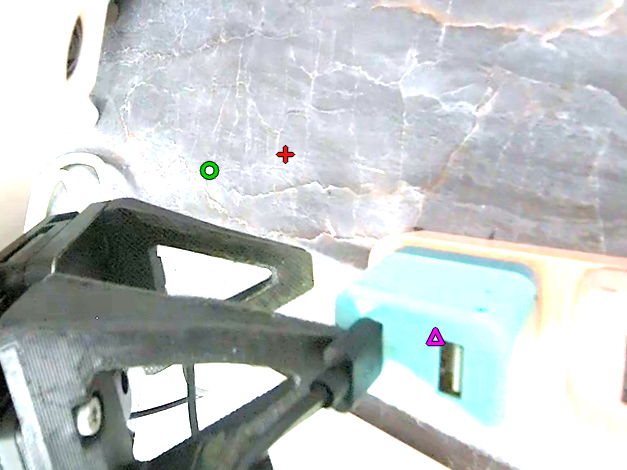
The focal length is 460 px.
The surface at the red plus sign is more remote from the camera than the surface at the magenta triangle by 103 millimetres.
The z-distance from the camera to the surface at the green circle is 245 millimetres.
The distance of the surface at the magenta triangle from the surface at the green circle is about 162 millimetres.
